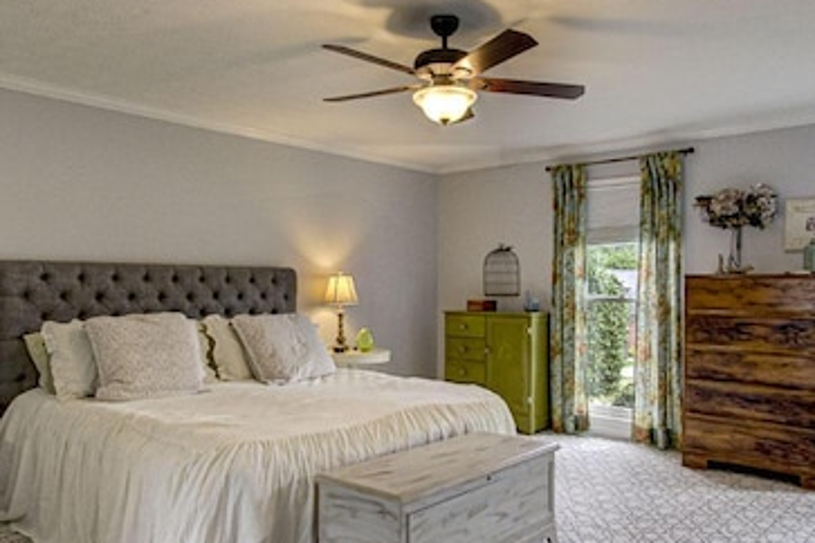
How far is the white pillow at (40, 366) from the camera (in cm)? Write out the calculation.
Edges: (31, 333), (50, 394)
Real size: about 37.1 cm
Size in pixels = sqrt((50 - 31)^2 + (394 - 333)^2) = 64 px
Focal length: about 710 px
Depth = focal length * real size / size in pixels = 710 * 37.1 / 64 = 411.6 cm
